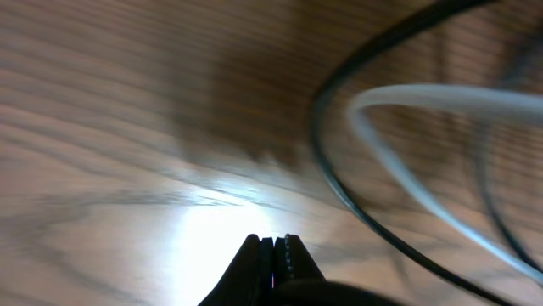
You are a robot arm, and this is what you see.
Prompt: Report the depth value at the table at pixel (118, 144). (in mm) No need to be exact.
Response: 116

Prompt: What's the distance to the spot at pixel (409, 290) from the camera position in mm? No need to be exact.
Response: 151

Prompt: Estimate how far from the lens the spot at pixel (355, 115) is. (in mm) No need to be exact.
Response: 121

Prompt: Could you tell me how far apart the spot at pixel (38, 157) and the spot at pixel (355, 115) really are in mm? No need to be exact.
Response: 137

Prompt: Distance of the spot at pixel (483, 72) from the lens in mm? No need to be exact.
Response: 119

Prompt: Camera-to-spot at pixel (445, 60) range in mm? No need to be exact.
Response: 117

